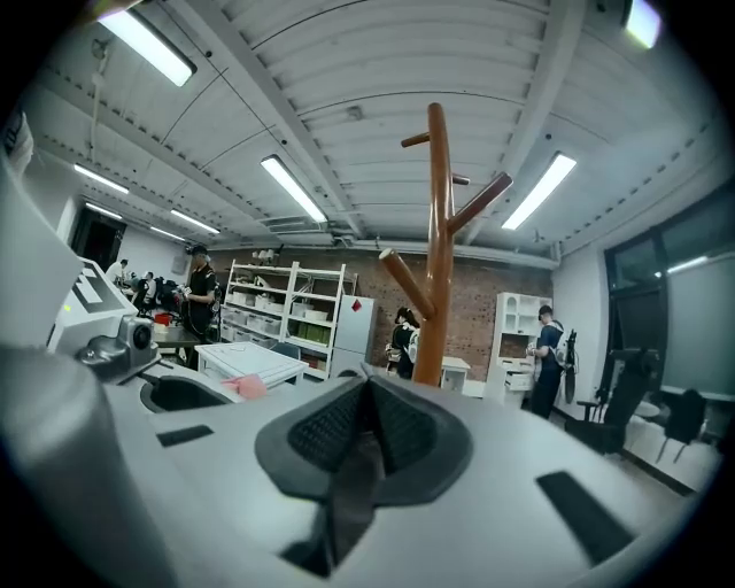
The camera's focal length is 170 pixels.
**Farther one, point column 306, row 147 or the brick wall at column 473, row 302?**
The brick wall at column 473, row 302.

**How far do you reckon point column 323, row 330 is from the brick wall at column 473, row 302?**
Approximately 2.55 m.

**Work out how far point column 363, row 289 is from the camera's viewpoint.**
Approximately 3.11 m.

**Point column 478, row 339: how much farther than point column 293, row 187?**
Approximately 0.96 m.

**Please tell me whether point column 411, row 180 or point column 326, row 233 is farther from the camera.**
Point column 326, row 233.

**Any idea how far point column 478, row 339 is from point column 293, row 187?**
Approximately 3.35 m.

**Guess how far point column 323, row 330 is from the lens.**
Approximately 2.75 m.

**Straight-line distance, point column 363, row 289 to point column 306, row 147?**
Approximately 2.31 m.

